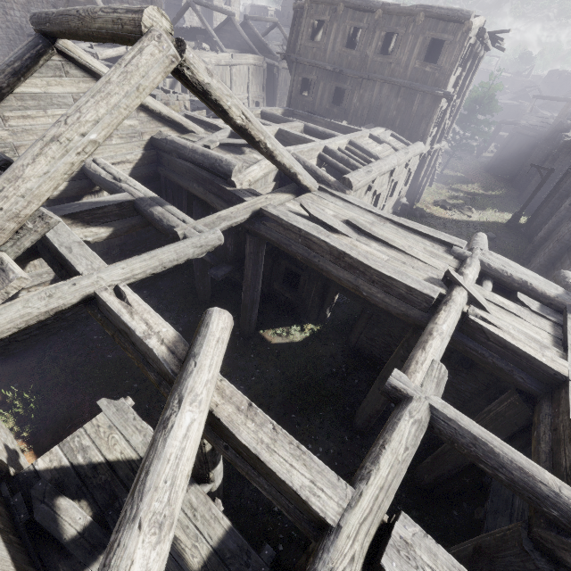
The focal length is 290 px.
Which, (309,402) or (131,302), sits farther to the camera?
(309,402)

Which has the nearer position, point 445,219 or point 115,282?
point 115,282

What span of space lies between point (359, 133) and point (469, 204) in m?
18.8

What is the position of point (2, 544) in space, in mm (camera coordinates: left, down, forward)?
(3537, 3236, 3564)

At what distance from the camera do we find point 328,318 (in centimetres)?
1189

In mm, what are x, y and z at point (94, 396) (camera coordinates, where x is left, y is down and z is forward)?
(5619, 3261, 8383)

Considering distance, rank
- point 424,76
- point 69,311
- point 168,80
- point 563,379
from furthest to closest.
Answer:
point 168,80 > point 424,76 > point 69,311 > point 563,379

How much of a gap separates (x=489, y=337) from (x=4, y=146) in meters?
10.6

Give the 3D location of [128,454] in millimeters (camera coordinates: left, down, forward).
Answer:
(2943, 3160, 5336)

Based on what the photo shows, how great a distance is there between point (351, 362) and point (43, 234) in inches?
376

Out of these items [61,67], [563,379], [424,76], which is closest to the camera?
[563,379]

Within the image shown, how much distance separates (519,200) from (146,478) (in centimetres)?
3821

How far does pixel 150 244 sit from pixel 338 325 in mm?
8083

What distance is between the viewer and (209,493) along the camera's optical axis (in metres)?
5.64

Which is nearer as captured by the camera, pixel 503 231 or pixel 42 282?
pixel 42 282

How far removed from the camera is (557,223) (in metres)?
17.5

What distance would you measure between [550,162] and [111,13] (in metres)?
35.0

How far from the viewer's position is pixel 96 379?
847 cm

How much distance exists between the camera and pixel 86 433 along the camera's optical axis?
216 inches

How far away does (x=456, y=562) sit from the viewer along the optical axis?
252 centimetres

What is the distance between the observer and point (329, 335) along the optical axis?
1142cm

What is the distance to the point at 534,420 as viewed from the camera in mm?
4488

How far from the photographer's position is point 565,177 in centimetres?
2170
